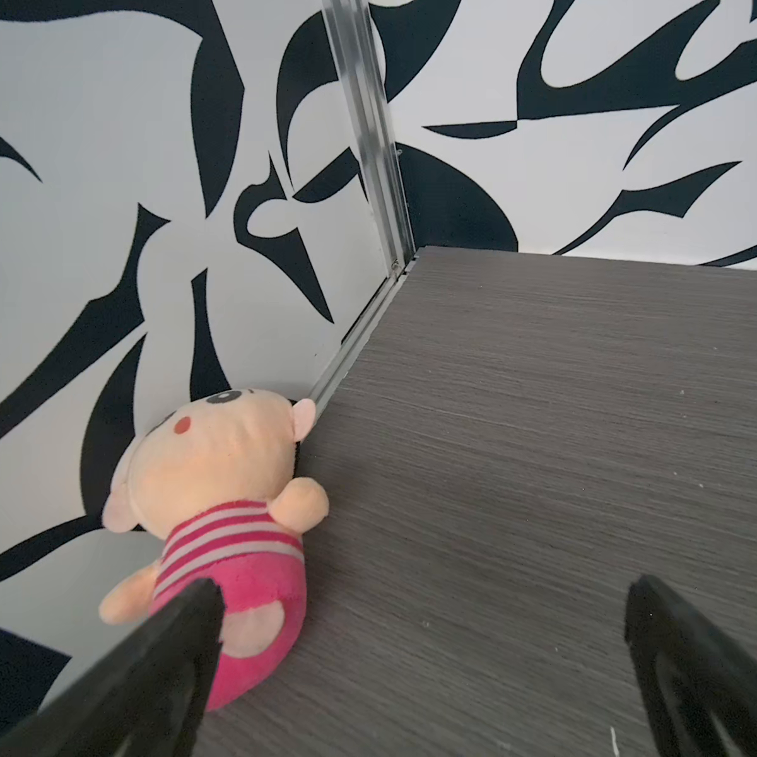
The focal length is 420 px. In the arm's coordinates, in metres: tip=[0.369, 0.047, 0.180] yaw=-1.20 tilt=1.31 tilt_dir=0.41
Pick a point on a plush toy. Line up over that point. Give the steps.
Plush toy: at (205, 484)
Spot straight below the gripper: (469, 748)
Error right in the image ≈ -0.136 m
Error up in the image ≈ 0.103 m
Image right, in the arm's axes = (cos(yaw), sin(yaw)) = (cos(-1.20), sin(-1.20)) = (0.362, -0.932)
Image up, in the arm's axes = (-sin(yaw), cos(yaw)) = (0.932, 0.362)
Move = error right × image right + error up × image up = -0.136 × (0.362, -0.932) + 0.103 × (0.932, 0.362) = (0.047, 0.164) m
Target = tip + move = (0.369, 0.047) + (0.047, 0.164) = (0.416, 0.211) m
Length of the move = √(0.047² + 0.164²) = 0.171 m
Lined up before moving (within 0.02 m)? 0.171 ≥ 0.02, so no
